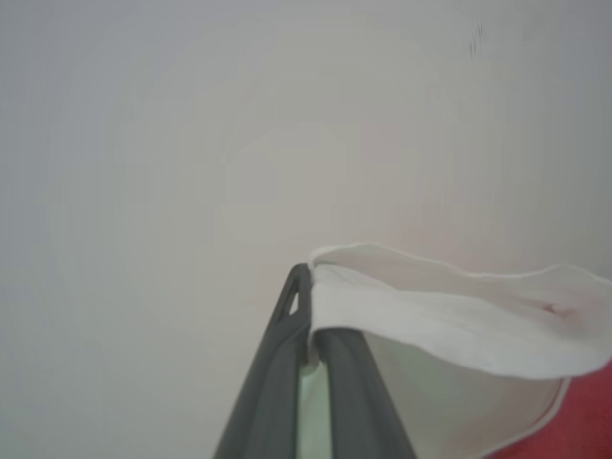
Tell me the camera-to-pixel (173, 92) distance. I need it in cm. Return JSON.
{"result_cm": 39.9}
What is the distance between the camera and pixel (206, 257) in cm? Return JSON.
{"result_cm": 38.8}
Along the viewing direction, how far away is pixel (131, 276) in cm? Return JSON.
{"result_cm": 37.6}
